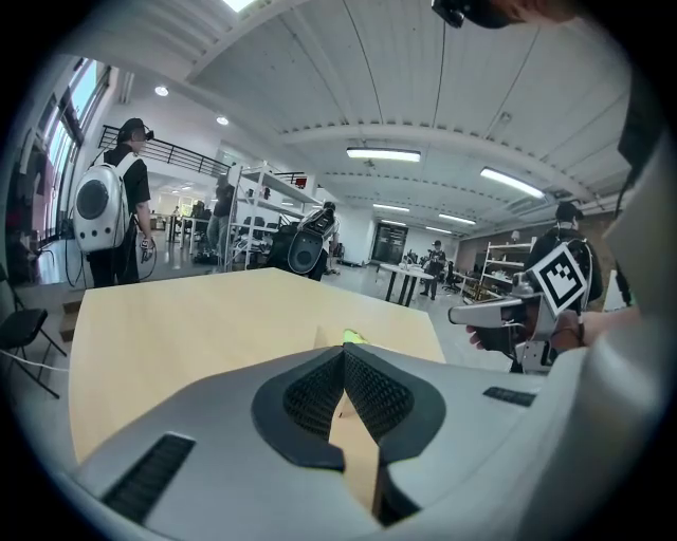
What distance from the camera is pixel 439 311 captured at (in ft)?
10.285

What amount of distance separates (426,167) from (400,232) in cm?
267.5

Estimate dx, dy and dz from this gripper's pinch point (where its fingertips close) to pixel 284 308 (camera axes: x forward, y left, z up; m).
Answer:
(0.437, 0.210, -0.082)

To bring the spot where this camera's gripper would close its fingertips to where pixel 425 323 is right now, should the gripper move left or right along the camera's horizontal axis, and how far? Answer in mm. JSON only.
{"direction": "right", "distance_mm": 361}

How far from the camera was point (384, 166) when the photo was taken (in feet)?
10.001

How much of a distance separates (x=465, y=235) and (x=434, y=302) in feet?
11.161

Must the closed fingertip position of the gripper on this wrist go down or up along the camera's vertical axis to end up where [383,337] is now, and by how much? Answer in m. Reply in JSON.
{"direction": "down", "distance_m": 0.164}

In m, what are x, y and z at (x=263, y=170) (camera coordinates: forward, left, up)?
(1.919, 1.081, 1.418)

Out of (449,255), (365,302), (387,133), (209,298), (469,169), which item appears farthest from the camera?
(449,255)

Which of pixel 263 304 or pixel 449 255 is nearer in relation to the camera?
pixel 263 304

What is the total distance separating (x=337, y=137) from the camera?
2.089 metres

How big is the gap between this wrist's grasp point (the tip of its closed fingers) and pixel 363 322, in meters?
0.479

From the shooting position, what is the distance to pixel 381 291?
3.653 metres

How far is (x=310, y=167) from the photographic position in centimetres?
354.8

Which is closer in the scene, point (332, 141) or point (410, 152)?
point (410, 152)

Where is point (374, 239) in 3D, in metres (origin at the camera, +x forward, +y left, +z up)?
(5.466, -1.216, 1.095)

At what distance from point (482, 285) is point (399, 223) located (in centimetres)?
340.1

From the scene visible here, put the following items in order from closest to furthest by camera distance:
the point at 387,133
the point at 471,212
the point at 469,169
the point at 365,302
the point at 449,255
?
the point at 365,302, the point at 387,133, the point at 469,169, the point at 471,212, the point at 449,255

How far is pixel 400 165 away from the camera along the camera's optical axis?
2839 mm

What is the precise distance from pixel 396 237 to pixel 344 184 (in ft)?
7.999

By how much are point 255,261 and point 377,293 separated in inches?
98.92

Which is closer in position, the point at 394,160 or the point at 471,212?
the point at 394,160

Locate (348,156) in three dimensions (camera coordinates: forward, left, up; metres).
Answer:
(2.947, -0.173, 2.400)

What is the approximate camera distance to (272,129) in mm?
2152

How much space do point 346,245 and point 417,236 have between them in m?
2.501

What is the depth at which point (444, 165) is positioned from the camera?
2.365 m

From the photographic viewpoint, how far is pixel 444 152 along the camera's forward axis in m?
2.007
